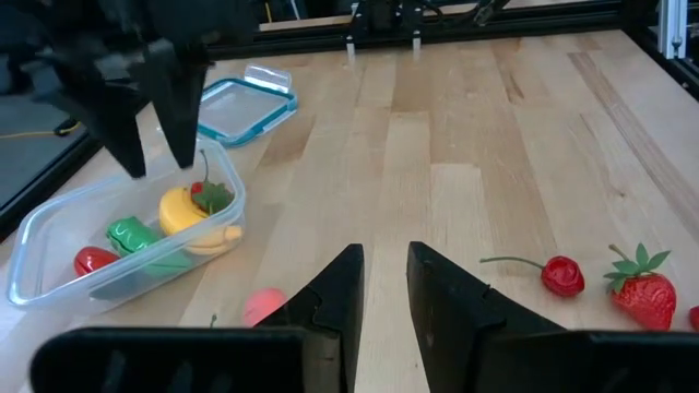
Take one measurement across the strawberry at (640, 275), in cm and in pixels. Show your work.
Actual span: about 4.9 cm
Edges: (640, 243), (640, 323)
Apparent span = 323 - 243 = 80 px
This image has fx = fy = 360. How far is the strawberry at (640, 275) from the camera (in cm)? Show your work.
Depth = focal length * actual span / apparent span = 360 * 4.9 / 80 = 22.1 cm
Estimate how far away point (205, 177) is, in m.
0.349
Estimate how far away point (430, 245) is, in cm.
28.7
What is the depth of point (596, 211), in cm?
29.0
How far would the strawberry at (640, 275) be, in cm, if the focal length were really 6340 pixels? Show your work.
Depth = focal length * actual span / apparent span = 6340 * 4.9 / 80 = 388.3 cm
